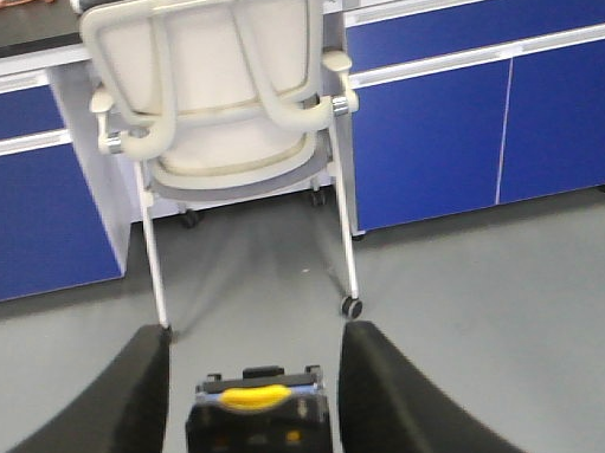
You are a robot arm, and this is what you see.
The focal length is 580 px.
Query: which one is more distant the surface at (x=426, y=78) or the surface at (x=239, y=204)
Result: surface at (x=239, y=204)
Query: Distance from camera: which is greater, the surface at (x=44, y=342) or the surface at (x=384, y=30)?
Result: surface at (x=44, y=342)
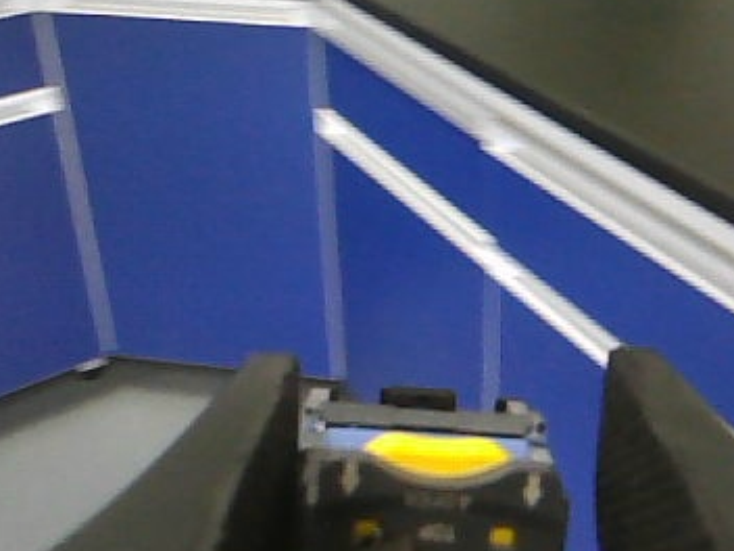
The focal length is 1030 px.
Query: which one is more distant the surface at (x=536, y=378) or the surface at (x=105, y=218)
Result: surface at (x=105, y=218)
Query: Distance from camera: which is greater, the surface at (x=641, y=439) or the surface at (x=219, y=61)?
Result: surface at (x=219, y=61)
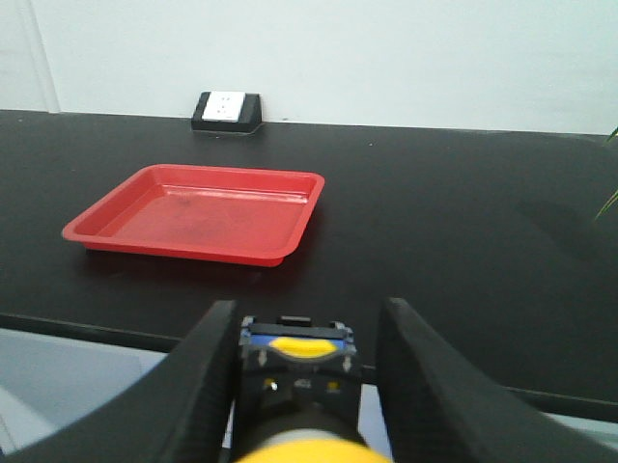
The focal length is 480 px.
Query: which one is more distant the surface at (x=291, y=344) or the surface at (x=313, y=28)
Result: surface at (x=313, y=28)
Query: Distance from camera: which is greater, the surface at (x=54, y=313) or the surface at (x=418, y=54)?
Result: surface at (x=418, y=54)
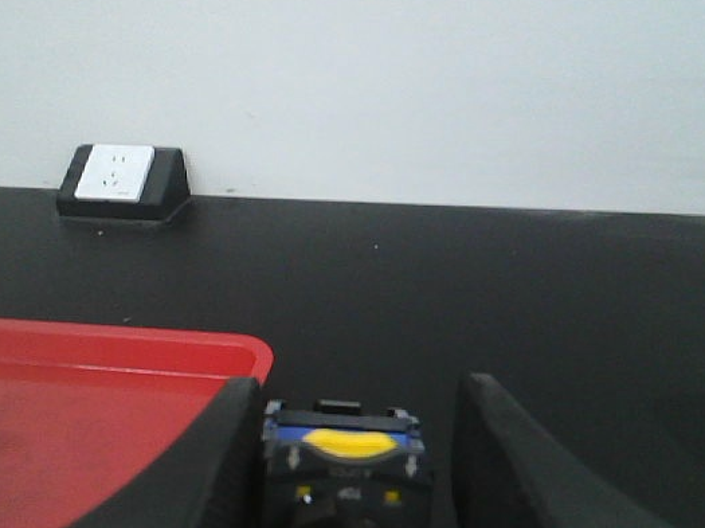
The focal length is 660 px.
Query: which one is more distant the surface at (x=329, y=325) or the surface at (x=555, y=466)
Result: surface at (x=329, y=325)
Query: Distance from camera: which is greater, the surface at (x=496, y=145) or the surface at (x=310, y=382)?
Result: surface at (x=496, y=145)
